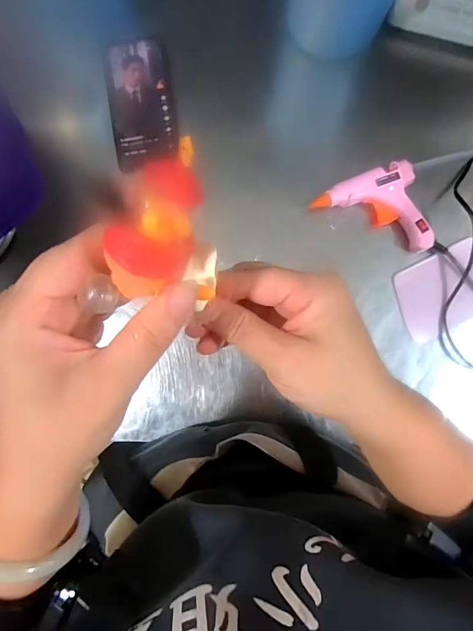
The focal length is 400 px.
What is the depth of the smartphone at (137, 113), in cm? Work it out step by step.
Edge pixels: (132, 40), (151, 161)
Physical span across the view ≈ 14.5 cm
Span in the image = sqrt((151 - 132)^2 + (161 - 40)^2) = 122 px
Distance from the camera = focal length * physical span / span in the image = 400 * 14.5 / 122 = 47.5 cm
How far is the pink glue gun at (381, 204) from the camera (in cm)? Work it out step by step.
Edge pixels: (309, 206), (415, 174)
Physical span across the view ≈ 12.7 cm
Span in the image = sqrt((415 - 309)^2 + (206 - 174)^2) = 111 px
Distance from the camera = focal length * physical span / span in the image = 400 * 12.7 / 111 = 45.8 cm
